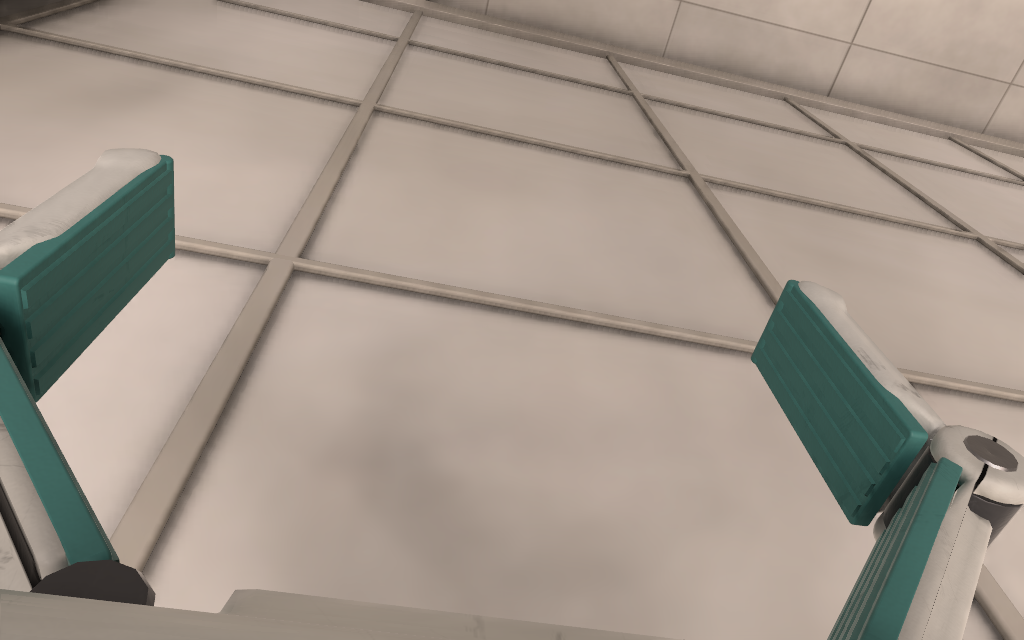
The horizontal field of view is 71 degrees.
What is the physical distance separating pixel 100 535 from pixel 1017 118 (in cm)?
154.9

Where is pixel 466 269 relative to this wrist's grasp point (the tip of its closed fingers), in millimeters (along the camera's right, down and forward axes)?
(-20, -16, 236)

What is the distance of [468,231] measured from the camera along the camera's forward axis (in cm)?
45.2

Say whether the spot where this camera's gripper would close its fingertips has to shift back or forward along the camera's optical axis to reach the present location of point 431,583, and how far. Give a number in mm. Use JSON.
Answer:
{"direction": "forward", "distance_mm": 51}

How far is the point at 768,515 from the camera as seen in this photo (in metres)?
0.286

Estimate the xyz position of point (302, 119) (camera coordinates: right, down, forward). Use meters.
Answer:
(-0.164, -0.157, 0.560)

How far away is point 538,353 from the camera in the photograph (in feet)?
1.146

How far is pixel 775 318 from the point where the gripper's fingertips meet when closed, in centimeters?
7.2

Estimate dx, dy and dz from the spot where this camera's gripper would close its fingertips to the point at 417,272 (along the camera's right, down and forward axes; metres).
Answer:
(-0.046, -0.013, 0.219)

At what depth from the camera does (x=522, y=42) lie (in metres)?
1.070

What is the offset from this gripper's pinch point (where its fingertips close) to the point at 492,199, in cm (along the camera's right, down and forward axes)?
(-0.8, -7.2, 33.5)

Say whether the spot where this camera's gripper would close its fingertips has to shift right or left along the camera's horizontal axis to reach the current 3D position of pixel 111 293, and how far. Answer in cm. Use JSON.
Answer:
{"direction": "left", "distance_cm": 7.2}

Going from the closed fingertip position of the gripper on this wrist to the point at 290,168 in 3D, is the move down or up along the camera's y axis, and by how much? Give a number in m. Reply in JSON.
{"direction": "up", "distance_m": 0.087}

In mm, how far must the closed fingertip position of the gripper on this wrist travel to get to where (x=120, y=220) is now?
78

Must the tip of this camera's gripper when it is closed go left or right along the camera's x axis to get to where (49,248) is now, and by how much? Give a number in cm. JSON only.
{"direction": "left", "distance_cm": 6.9}

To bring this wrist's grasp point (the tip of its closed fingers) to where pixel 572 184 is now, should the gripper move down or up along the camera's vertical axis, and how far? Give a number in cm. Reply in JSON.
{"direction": "up", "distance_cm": 9.6}

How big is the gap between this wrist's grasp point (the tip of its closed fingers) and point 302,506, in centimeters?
11.8

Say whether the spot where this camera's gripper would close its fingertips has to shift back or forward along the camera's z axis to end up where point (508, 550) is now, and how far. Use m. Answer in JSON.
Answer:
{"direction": "forward", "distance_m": 0.069}

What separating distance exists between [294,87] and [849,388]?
0.567 m

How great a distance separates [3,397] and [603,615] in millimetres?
188
